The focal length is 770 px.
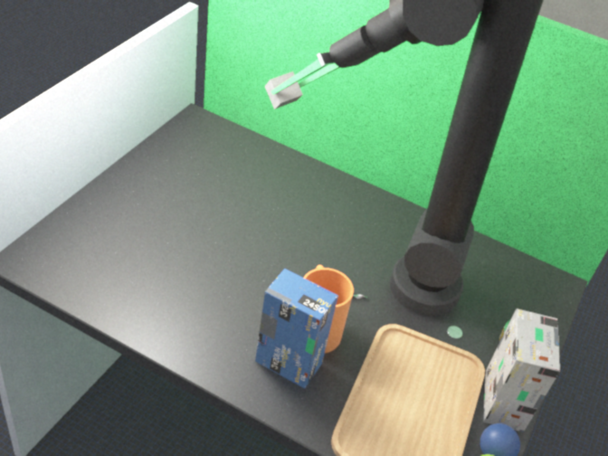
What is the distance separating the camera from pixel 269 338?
1.147 meters

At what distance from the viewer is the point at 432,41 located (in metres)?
0.992

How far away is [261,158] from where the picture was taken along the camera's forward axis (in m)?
1.561

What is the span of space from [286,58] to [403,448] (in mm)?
829

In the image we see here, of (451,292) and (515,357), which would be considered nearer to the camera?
(515,357)

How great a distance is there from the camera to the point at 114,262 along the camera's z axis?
1.310 meters

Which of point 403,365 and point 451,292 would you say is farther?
point 451,292

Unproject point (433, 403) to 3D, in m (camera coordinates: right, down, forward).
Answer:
(0.199, 0.270, 1.182)

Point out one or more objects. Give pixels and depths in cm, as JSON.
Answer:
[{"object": "ball", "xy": [499, 441], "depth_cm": 109.1}, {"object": "box", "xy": [295, 327], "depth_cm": 109.9}, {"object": "tray", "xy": [410, 398], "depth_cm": 118.4}, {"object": "block", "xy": [285, 93], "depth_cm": 118.2}]

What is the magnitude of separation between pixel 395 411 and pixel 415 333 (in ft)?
0.506

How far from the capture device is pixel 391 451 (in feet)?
3.651

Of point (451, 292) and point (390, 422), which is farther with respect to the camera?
point (451, 292)

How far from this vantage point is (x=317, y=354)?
1.146 meters

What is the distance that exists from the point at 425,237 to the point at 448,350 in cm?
19.2

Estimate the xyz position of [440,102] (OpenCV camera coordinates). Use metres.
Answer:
(0.258, -0.238, 1.460)

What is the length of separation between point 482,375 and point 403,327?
0.480 ft

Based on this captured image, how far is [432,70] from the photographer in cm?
142.8

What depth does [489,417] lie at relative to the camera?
3.811 ft
